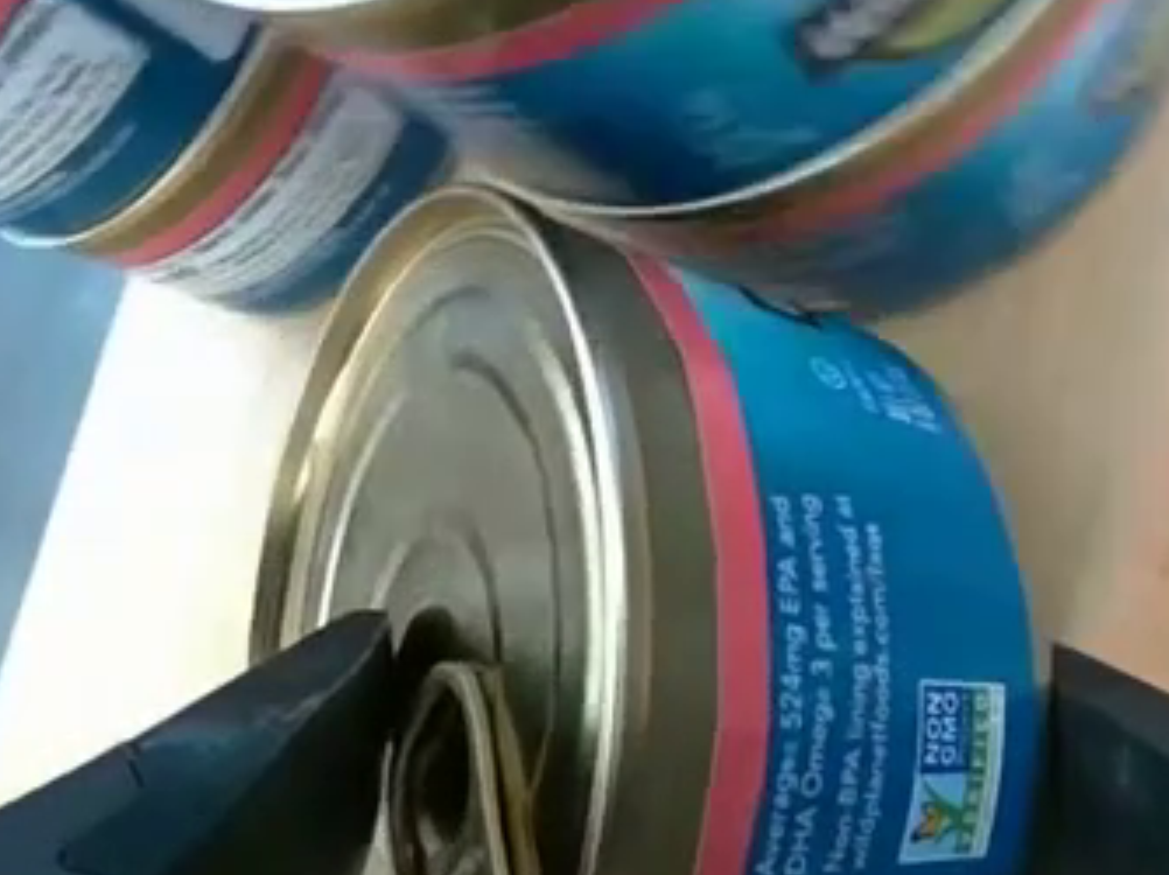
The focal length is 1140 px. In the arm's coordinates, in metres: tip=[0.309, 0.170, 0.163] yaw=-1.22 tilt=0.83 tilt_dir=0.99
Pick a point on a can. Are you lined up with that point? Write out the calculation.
Can: pixel (635, 481)
Where the gripper would land if lowered vertically: (685, 672)
Error right in the picture ≈ 0.013 m (as if seen from straight overhead; perspective puts the point's pixel left of the landing spot)
Error up in the picture ≈ 0.010 m
Picture right, in the arm's axes = (cos(yaw), sin(yaw)) = (cos(-1.22), sin(-1.22)) = (0.344, -0.939)
Picture up, in the arm's axes = (-sin(yaw), cos(yaw)) = (0.939, 0.344)
Move = error right · picture right + error up · picture up = 0.013 · (0.344, -0.939) + 0.010 · (0.939, 0.344) = (0.014, -0.009) m
New position = tip + move = (0.309, 0.170) + (0.014, -0.009) = (0.323, 0.161) m
Distance to move = √(0.014² + (-0.009)²) = 0.017 m
Lined up (within 0.02 m)? 0.017 < 0.02, so yes
